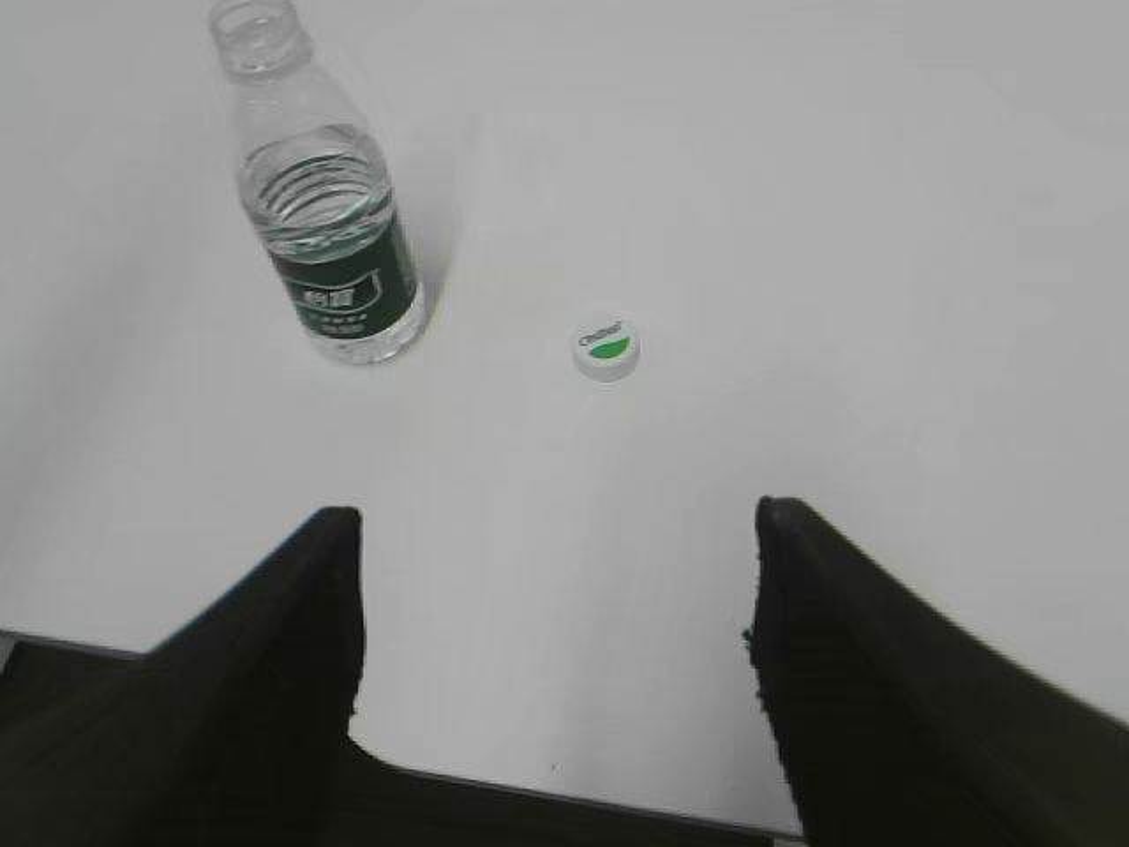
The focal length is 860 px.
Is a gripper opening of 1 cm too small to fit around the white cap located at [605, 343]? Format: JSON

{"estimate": true}

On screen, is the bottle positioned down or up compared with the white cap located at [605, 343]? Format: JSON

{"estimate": "up"}

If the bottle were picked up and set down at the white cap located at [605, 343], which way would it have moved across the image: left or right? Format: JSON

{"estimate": "right"}

